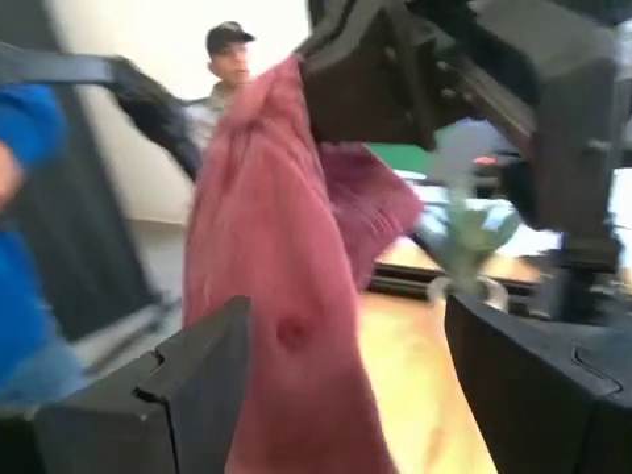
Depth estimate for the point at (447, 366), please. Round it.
61cm.
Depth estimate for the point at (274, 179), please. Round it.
14cm.
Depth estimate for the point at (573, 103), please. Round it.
11cm.
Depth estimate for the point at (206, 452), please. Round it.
7cm.
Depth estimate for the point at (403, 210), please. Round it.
21cm.
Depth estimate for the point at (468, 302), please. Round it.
10cm.
